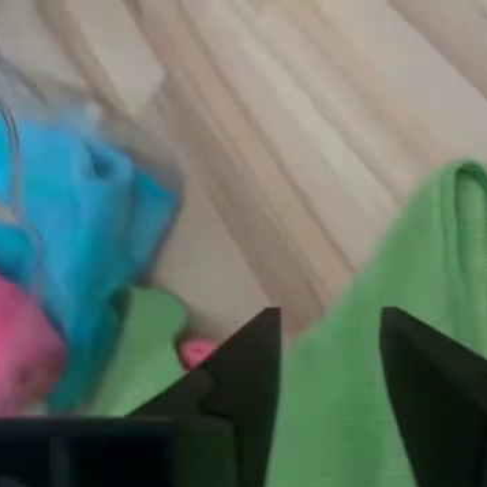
Input: Want the blue towel at (100, 210) closer to the image centre? Push it from which side, left or right?
Output: Left
Input: Would the blue towel at (100, 210) be cut away before the middle if you cropped the photo bit by bit from its right side?
Output: No
Input: Which way, left or right, should you tell someone standing in front of the camera and facing it to turn so the green towel at (437, 273) is straight ahead?
Output: Left
